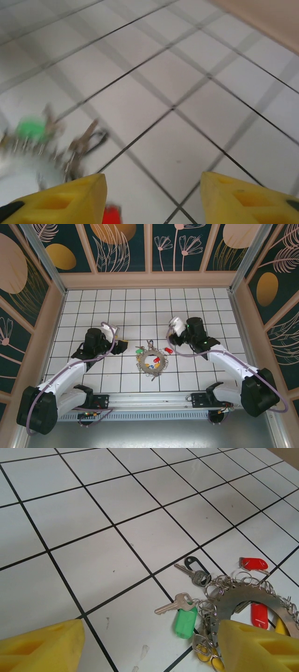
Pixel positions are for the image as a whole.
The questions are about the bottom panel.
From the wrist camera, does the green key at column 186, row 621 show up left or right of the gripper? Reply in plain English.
Right, no doubt.
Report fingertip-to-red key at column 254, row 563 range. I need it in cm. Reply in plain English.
Something like 26.7 centimeters.
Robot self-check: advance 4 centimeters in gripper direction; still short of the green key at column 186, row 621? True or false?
true
